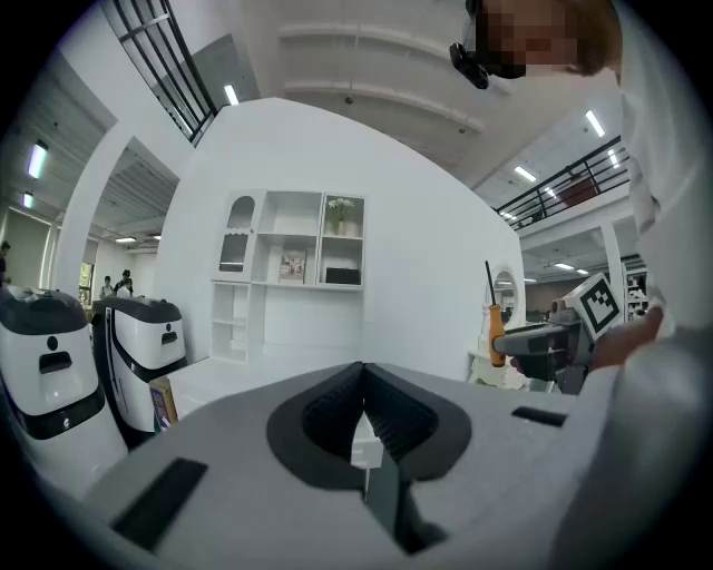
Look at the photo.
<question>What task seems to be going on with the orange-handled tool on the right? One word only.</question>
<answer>Holding</answer>
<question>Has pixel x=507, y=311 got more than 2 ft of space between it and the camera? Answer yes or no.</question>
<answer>yes</answer>
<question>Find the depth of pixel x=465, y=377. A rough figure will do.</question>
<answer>~4 ft</answer>
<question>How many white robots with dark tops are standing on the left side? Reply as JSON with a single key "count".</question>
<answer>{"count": 2}</answer>
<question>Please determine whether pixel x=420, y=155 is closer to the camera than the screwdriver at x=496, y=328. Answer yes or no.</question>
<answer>no</answer>
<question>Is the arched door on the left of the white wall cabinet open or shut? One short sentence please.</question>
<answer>The arched cabinet door looks shut.</answer>
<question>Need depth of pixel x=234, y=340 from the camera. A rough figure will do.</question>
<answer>~3 ft</answer>
